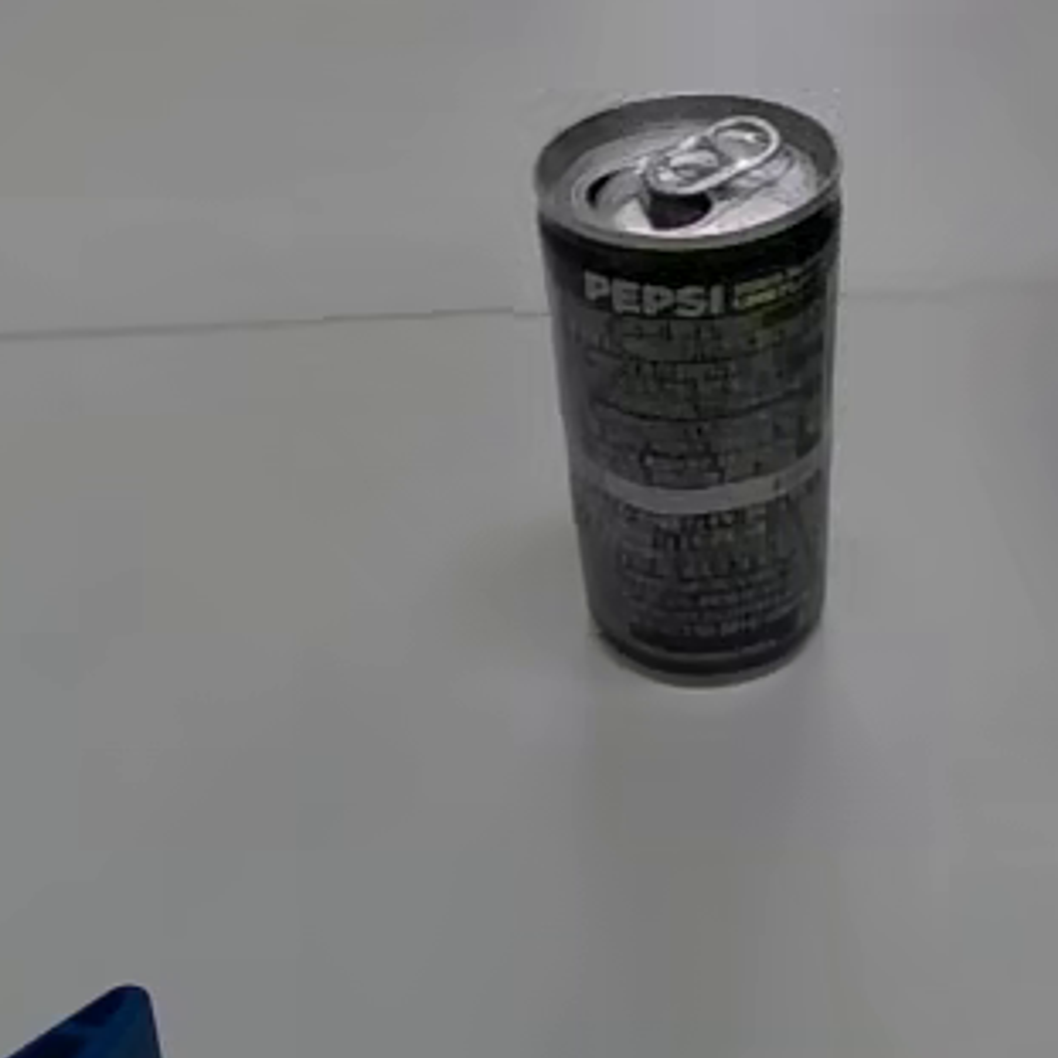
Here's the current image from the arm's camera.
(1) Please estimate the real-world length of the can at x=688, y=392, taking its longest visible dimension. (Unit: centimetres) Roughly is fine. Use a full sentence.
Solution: Measured along its longest side, the can at x=688, y=392 is about 11 centimetres.
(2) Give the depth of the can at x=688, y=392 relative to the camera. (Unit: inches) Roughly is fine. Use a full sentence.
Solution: The camera is separated from the can at x=688, y=392 by 9 inches.
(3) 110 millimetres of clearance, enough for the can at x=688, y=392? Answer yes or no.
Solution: Yes.
